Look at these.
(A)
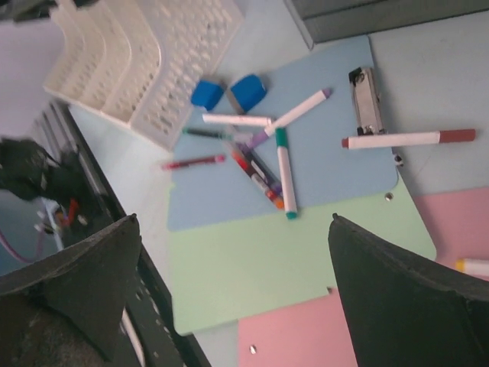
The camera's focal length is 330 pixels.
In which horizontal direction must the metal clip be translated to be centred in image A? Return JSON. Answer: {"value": "left"}
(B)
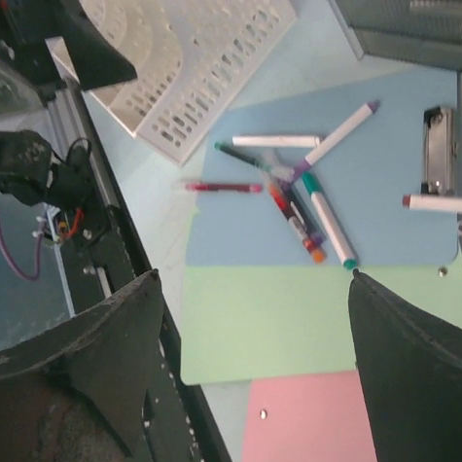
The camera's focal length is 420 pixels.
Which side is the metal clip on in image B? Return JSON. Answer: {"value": "right"}
